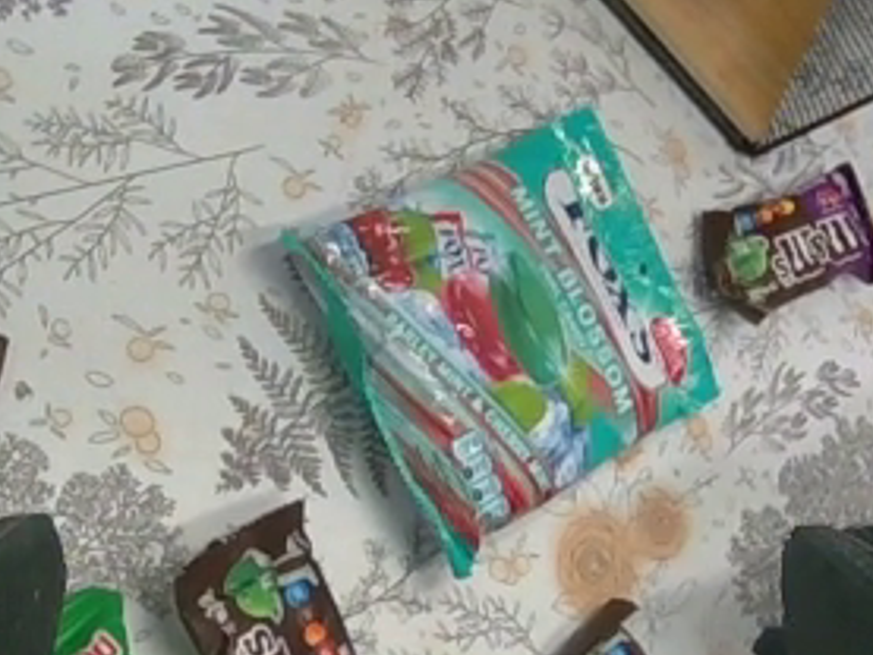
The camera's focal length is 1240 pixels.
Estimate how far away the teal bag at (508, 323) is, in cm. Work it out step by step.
Actual size ≈ 12.5 cm
Endpoints: (438, 178), (582, 475)
Size in the image = √((582 − 438)² + (475 − 178)²) = 330 px
Depth = focal length × actual size ÷ size in the image = 1240 × 12.5 ÷ 330 = 47.0 cm
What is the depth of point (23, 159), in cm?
39.4
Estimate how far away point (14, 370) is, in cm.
37.8
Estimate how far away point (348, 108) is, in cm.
47.0
